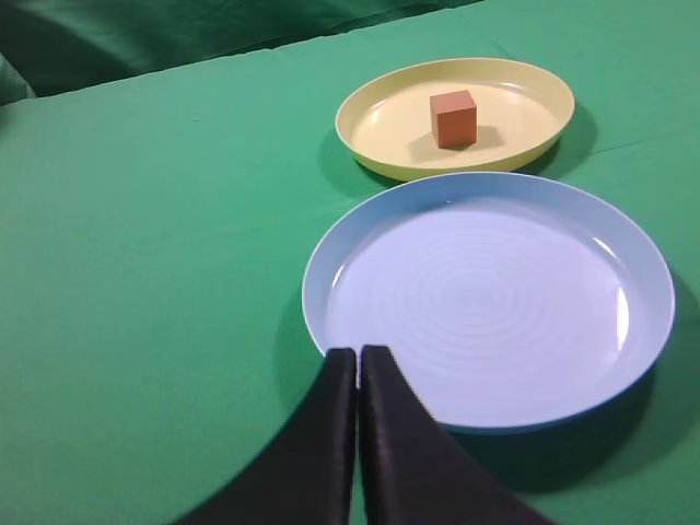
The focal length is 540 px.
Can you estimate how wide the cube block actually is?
4 cm

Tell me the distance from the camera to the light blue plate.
27 cm

